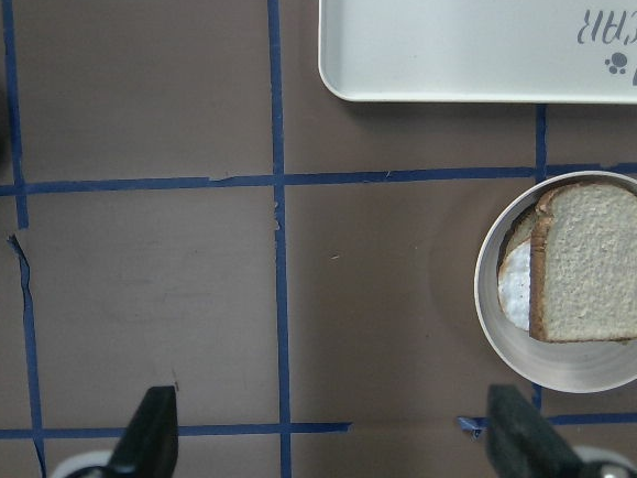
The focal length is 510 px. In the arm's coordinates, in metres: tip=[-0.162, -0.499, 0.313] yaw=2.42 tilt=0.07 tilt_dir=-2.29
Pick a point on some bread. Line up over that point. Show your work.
Bread: at (584, 232)
Going straight down, the gripper lands at: (304, 260)
Gap right in the image ≈ 0.247 m
Gap up in the image ≈ 0.023 m
Image right, in the arm's axes = (cos(yaw), sin(yaw)) = (cos(2.42), sin(2.42)) = (-0.751, 0.661)
Image up, in the arm's axes = (-sin(yaw), cos(yaw)) = (-0.661, -0.751)
Move = gap right × image right + gap up × image up = 0.247 × (-0.751, 0.661) + 0.023 × (-0.661, -0.751) = (-0.201, 0.146) m
New position = tip + move = (-0.162, -0.499) + (-0.201, 0.146) = (-0.363, -0.353) m
Distance to move = √((-0.201)² + 0.146²) = 0.248 m
Lined up before moving (within 0.02 m)? 0.248 ≥ 0.02, so no
